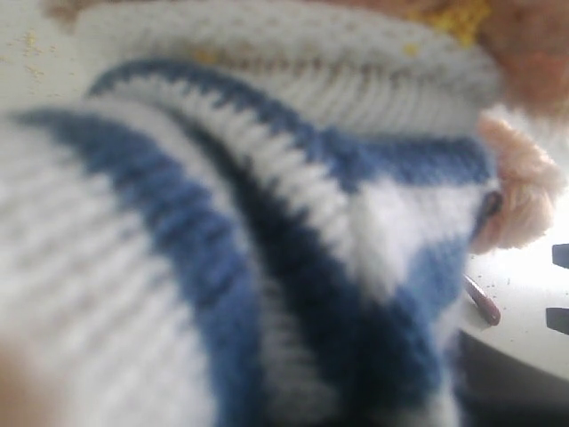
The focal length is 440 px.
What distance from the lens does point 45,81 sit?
0.278m

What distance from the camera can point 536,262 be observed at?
1.615 ft

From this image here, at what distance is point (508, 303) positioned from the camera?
17.45 inches

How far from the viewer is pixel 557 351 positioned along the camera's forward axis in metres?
0.456

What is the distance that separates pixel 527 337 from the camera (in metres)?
0.440
